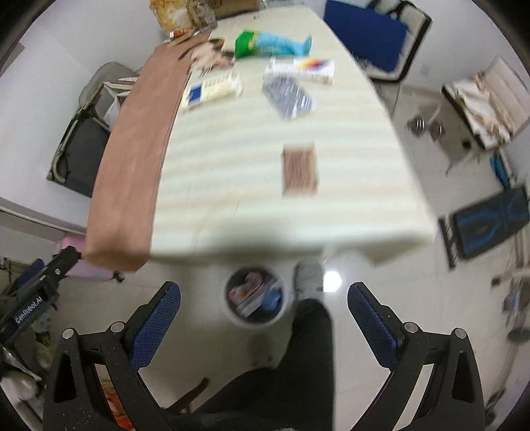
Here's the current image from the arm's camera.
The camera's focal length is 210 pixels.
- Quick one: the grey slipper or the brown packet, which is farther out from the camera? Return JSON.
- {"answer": "grey slipper"}
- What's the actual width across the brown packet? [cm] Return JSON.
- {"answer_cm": 5.1}
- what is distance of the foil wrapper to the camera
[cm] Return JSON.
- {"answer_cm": 33.0}
